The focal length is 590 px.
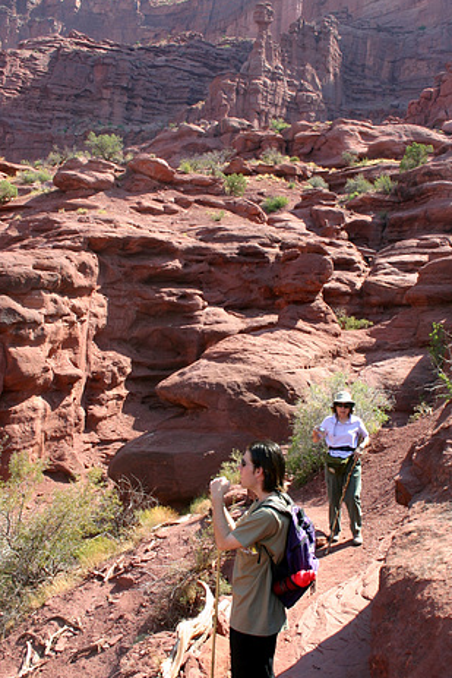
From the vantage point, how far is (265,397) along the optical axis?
36.2 ft

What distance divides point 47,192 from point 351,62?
137 ft

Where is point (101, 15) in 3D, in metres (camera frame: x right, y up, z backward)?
(-16.22, 42.22, -77.30)

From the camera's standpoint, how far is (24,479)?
31.9ft

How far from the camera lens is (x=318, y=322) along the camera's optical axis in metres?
14.2

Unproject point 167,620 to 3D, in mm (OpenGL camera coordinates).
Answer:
(-559, -2692, -5620)

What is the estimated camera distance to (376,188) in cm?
2409

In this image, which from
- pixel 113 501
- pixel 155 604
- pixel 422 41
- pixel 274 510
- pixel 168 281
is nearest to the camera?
pixel 274 510

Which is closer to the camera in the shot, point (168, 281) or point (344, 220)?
point (168, 281)

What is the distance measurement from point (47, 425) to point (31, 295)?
8.92 feet

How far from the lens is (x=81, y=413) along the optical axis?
1317 centimetres

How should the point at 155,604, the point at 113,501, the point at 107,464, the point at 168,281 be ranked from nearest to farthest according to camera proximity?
the point at 155,604, the point at 113,501, the point at 107,464, the point at 168,281

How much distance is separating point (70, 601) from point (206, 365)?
5736mm

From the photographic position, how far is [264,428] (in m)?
10.5

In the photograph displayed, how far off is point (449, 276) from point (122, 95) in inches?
1733

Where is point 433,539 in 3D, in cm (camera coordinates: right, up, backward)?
(102, -98, -285)

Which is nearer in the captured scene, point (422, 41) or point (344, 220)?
point (344, 220)

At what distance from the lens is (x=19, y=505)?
8.44 metres

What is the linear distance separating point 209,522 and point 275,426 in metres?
3.12

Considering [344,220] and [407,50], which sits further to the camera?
[407,50]

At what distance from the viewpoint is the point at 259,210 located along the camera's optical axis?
2065cm

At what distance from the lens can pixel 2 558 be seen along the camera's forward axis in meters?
7.32

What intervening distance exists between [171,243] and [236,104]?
30.6m
